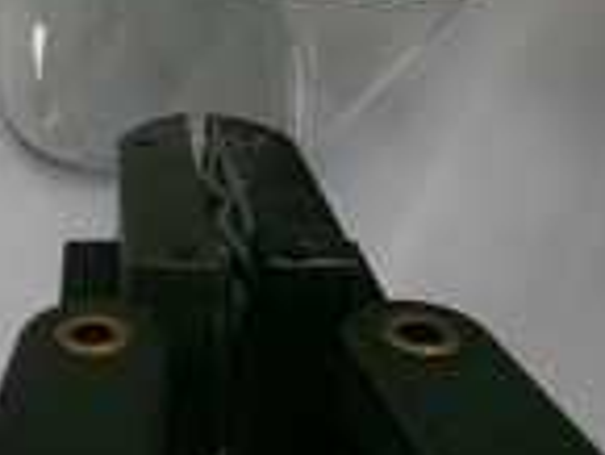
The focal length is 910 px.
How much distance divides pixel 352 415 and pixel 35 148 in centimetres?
11.8

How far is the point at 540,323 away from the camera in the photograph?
0.216 m

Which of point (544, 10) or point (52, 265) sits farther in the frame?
point (544, 10)

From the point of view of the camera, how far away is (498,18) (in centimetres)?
26.0

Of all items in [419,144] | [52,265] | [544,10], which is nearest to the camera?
[52,265]

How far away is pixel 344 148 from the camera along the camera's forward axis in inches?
8.42

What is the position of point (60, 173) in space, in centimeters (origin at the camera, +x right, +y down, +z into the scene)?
(-4.9, -1.1, 17.7)

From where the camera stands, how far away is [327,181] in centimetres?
20.7

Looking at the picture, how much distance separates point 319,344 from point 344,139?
13.5 cm

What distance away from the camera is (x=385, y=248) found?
206 millimetres

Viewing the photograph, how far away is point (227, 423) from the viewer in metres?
0.087

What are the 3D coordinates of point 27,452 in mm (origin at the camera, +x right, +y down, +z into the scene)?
(-19, 15, 60)

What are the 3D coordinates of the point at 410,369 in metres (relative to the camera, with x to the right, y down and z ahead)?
(0.008, 0.011, 0.074)

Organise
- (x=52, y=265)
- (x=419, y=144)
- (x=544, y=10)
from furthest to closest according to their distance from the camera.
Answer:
(x=544, y=10), (x=419, y=144), (x=52, y=265)

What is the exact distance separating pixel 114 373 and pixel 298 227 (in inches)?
0.99

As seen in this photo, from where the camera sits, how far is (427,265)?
0.209 m

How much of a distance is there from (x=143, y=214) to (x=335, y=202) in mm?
119

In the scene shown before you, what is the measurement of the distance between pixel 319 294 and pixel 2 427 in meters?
0.031

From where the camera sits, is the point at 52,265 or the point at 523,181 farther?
the point at 523,181

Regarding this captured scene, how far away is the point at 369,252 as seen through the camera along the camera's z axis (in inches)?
8.00

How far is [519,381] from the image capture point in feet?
0.242

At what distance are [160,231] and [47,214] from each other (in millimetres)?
94
